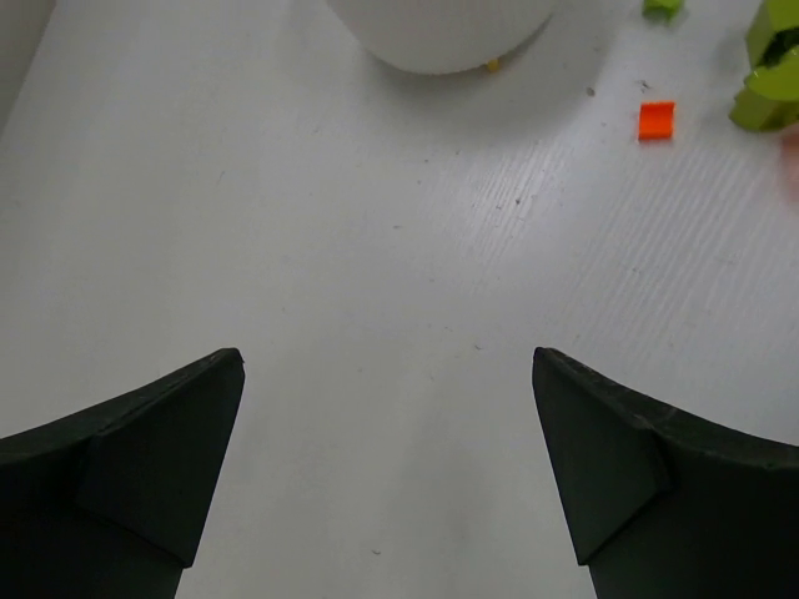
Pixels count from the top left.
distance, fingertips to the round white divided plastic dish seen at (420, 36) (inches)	7.1
